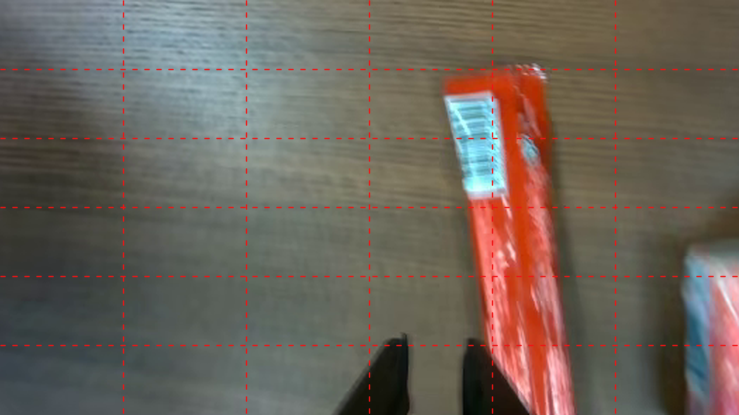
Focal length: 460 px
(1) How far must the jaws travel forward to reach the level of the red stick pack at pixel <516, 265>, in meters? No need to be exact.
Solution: approximately 0.05m
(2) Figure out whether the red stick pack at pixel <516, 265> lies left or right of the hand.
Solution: right
